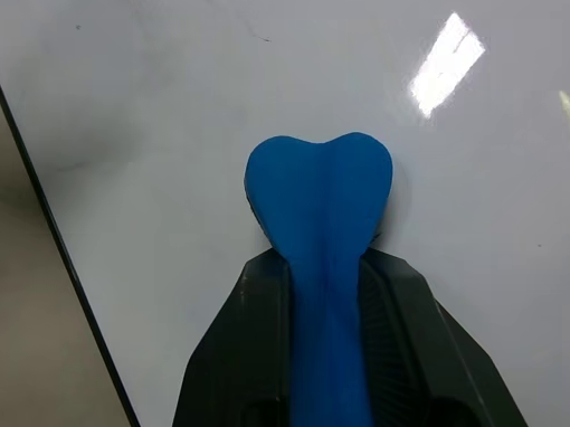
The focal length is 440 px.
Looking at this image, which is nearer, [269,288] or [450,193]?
[269,288]

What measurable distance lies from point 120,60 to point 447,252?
0.409 ft

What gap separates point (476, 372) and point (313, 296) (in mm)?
35

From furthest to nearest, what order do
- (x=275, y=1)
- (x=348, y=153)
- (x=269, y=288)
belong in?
1. (x=275, y=1)
2. (x=348, y=153)
3. (x=269, y=288)

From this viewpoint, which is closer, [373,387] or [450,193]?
[373,387]

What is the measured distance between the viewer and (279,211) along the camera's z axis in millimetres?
95

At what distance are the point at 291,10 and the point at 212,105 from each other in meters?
0.037

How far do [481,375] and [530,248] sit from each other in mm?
50

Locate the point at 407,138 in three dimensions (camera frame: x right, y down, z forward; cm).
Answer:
(3.2, -2.0, 11.6)

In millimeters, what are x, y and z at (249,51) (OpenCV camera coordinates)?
(-11, -50, 135)

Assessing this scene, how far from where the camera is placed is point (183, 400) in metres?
0.061

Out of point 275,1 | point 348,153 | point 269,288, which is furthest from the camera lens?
point 275,1

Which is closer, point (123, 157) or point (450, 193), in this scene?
point (450, 193)

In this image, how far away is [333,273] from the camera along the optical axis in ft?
0.304

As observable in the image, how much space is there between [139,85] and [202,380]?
117 millimetres

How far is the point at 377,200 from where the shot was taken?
0.312 ft

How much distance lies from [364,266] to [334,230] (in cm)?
1.1

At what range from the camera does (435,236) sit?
11.2cm

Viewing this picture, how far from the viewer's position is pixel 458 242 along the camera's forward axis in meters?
0.109

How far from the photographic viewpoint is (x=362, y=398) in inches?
3.55

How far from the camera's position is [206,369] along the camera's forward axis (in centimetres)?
6.4

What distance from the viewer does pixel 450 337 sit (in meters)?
0.067

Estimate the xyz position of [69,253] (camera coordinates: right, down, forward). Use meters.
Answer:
(-0.075, 0.014, 0.151)
